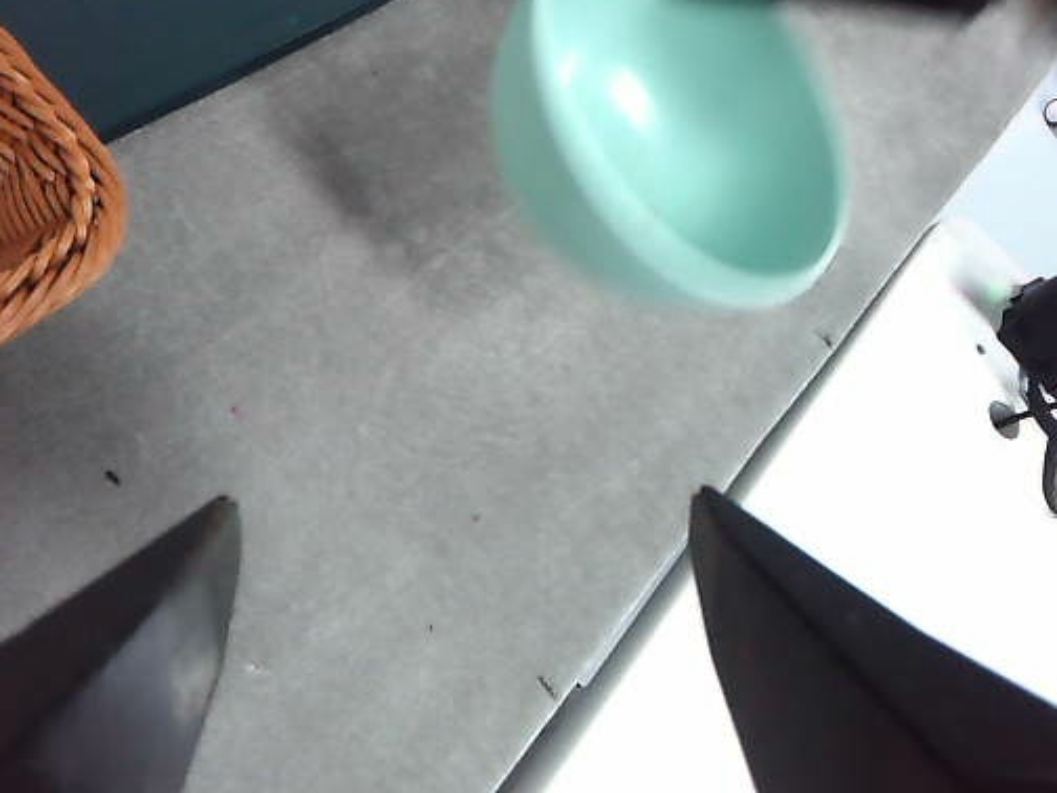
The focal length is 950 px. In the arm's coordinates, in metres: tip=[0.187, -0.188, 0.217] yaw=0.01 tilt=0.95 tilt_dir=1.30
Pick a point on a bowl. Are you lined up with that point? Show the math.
Bowl: pixel (665, 131)
Going straight down, the gripper lands at: (234, 713)
Error right in the image ≈ 0.114 m
Error up in the image ≈ 0.181 m
Image right, in the arm's axes = (cos(yaw), sin(yaw)) = (cos(0.01), sin(0.01)) = (1.000, 0.010)
Image up, in the arm's axes = (-sin(yaw), cos(yaw)) = (-0.010, 1.000)
Move = error right · image right + error up · image up = 0.114 · (1.000, 0.010) + 0.181 · (-0.010, 1.000) = (0.112, 0.182) m
Goal = tip + move = (0.187, -0.188) + (0.112, 0.182) = (0.299, -0.006) m
Length of the move = √(0.112² + 0.182²) = 0.214 m
Lined up (within 0.02 m)? 0.214 ≥ 0.02, so no
